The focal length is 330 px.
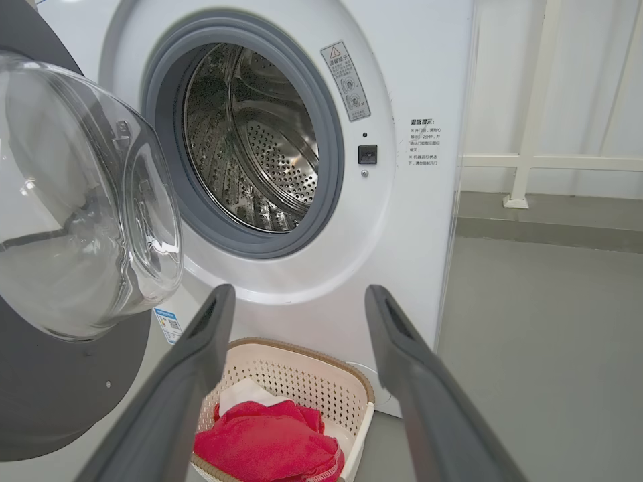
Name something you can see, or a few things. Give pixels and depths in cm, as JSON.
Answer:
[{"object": "white rail fence", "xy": [532, 161], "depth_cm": 114.3}, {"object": "basket", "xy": [329, 378], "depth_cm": 53.5}]

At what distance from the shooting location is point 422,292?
16.72 inches

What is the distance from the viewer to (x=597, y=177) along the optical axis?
1.208 meters

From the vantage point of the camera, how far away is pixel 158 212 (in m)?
0.368

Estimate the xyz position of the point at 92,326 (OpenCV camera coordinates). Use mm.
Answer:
(-216, 80, 283)

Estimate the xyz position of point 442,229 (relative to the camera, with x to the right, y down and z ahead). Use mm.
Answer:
(133, -11, 382)

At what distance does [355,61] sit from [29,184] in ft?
1.051

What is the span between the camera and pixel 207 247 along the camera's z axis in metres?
0.564

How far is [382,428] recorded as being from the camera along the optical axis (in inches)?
21.96

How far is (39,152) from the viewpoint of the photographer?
0.810 ft

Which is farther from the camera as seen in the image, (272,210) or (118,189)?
(272,210)

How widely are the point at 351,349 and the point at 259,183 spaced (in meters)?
0.504

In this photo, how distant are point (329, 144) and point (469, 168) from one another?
106.3 cm

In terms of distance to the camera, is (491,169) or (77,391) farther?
(491,169)

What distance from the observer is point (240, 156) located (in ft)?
2.726

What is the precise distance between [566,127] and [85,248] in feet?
4.557

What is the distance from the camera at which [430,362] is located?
0.248 ft

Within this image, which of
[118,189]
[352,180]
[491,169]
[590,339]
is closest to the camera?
[118,189]
